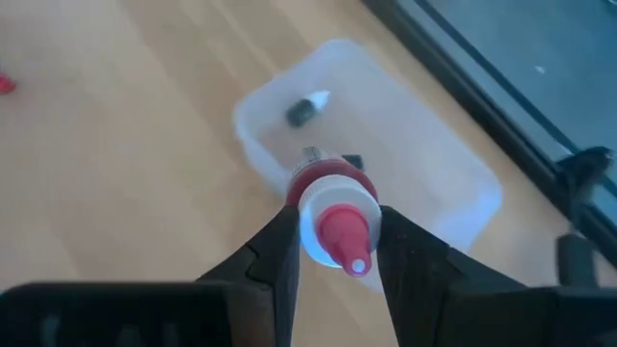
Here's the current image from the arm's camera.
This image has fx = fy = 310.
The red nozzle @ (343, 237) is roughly 0.014 m across.
